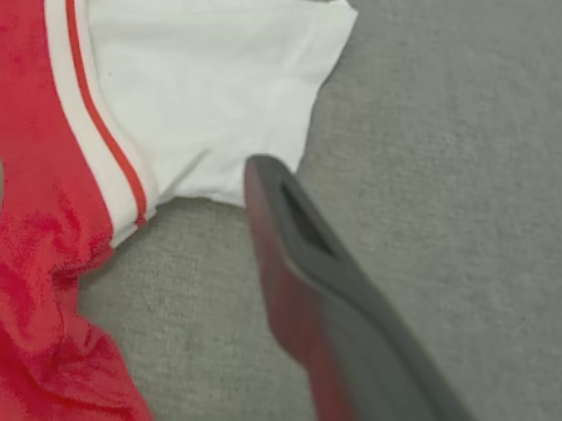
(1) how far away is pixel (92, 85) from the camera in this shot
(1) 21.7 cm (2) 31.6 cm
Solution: (1) 21.7 cm
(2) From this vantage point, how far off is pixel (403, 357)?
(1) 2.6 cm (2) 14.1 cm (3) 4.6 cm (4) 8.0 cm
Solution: (4) 8.0 cm
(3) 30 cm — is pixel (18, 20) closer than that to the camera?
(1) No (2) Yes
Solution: (2) Yes
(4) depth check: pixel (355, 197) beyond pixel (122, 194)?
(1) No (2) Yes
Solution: (2) Yes
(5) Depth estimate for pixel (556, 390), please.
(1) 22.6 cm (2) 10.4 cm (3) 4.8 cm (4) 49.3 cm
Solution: (1) 22.6 cm
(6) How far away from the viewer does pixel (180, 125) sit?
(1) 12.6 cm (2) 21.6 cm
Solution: (2) 21.6 cm
